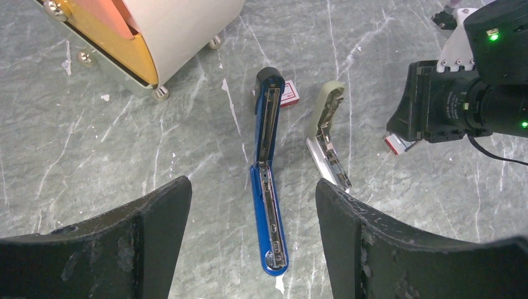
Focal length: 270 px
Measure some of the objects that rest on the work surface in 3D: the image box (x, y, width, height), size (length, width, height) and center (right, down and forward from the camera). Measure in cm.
- blue stapler: [250, 67, 38, 209], [21.6, 3.3, 15.1], [1.0, 4.2, 31.9] cm

